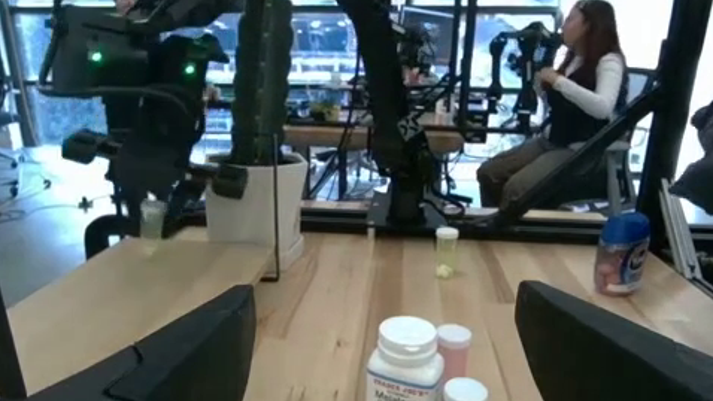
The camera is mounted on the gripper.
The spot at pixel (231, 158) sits 24.2 inches from the camera.
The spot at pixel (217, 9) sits 18.1 inches from the camera.
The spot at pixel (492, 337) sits 18.7 inches from the camera.
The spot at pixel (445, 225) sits 30.2 inches from the camera.
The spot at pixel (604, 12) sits 84.4 inches from the camera.
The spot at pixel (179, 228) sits 30.5 inches from the camera.
